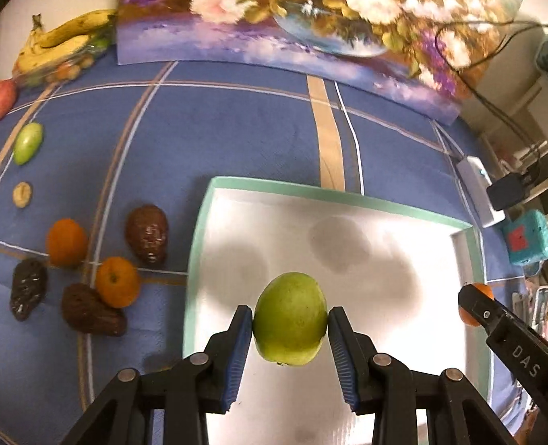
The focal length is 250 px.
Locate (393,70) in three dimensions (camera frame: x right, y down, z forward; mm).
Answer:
(176, -238, 293)

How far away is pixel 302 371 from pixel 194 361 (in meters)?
0.111

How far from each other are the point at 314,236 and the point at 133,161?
17.8 cm

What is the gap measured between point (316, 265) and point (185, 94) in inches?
9.26

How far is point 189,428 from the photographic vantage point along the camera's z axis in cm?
4.5

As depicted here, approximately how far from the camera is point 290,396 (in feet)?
0.473

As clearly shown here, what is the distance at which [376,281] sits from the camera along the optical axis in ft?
0.648

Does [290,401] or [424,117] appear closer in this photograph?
[290,401]

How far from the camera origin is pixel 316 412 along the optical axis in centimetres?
14.1

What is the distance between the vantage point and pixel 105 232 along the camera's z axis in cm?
16.9

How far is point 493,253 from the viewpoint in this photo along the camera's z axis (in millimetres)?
255

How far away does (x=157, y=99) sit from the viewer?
0.768 feet

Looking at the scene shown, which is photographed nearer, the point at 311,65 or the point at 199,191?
the point at 199,191

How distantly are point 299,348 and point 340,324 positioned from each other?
0.078 feet

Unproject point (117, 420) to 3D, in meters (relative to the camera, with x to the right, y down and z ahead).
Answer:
(-0.045, 0.053, 0.041)

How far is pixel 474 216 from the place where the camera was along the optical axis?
0.278 meters

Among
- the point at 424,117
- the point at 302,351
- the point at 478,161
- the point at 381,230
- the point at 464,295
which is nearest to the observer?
the point at 302,351

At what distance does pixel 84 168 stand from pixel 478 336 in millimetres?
451

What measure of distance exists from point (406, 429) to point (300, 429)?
137 millimetres

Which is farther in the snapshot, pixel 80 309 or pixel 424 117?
pixel 424 117

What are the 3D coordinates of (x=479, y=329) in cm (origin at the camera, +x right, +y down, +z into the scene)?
(23.0, 11.4, 18.4)

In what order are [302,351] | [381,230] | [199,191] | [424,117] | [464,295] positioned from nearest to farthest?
[302,351] → [464,295] → [199,191] → [381,230] → [424,117]

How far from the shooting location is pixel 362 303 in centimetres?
18.6
